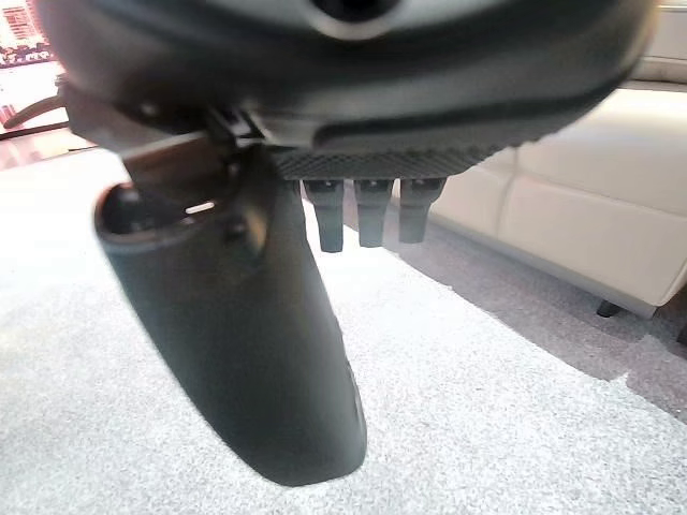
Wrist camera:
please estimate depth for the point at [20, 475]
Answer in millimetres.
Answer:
445 millimetres
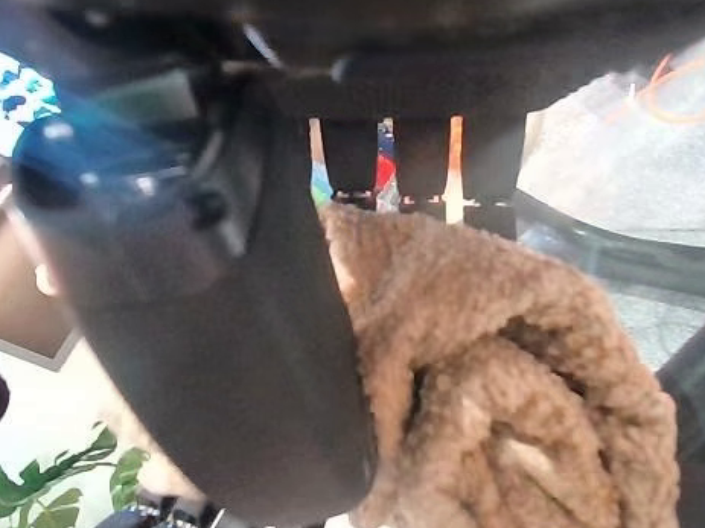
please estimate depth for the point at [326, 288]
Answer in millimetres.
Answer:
70 millimetres
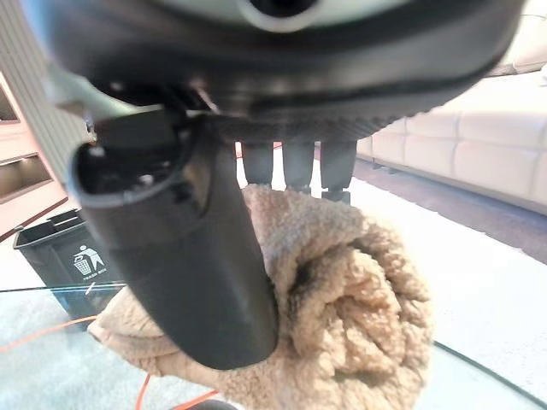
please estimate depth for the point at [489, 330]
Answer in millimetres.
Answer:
479 millimetres
